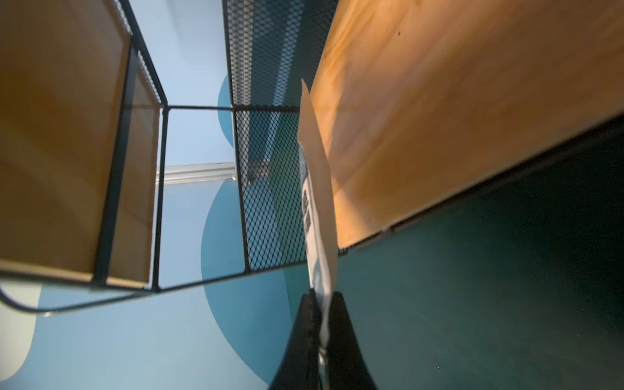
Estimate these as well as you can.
The range from the camera to the surface at 203,19 is 11 inches.
The estimated distance from the surface at 148,184 to the surface at 550,299 is 9 inches.
The direct distance between the surface at 203,19 and the surface at 333,343 works out to 15 inches.
Of the surface at 148,184 and the surface at 539,66, the lower depth value goes to the surface at 539,66.
Of the surface at 555,173 and the surface at 469,321, the shallower in depth is the surface at 555,173.
Along the camera's viewing axis, the surface at 550,299 is 3 inches out.
